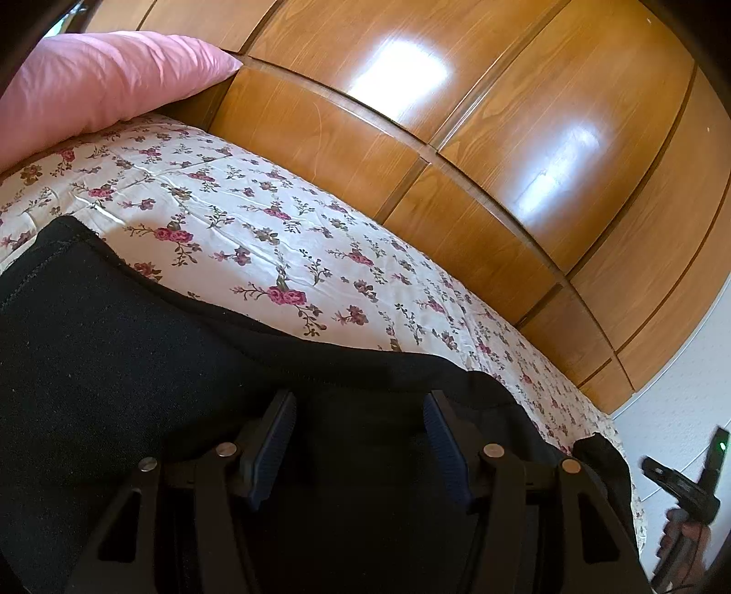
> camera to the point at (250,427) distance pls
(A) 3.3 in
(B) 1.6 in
A
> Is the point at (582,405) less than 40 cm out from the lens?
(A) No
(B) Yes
A
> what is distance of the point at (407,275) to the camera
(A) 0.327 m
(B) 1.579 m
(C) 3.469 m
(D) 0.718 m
A
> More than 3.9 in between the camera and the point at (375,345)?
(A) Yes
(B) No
A
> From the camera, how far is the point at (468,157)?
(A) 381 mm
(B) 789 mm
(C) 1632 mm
A
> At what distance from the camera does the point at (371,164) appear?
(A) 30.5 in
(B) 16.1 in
B
